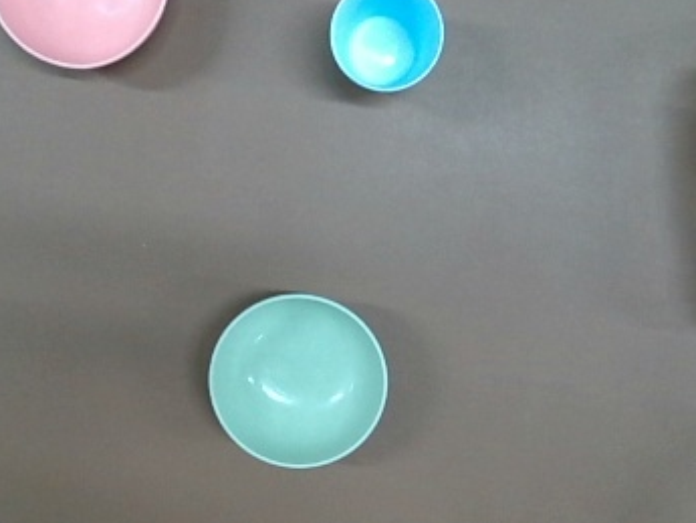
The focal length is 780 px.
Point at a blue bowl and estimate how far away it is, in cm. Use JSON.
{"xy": [386, 25], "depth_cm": 58.8}
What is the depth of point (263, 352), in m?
0.630
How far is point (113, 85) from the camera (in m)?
0.615
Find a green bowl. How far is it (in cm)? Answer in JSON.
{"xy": [297, 368], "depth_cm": 63.2}
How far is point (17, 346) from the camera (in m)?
0.646
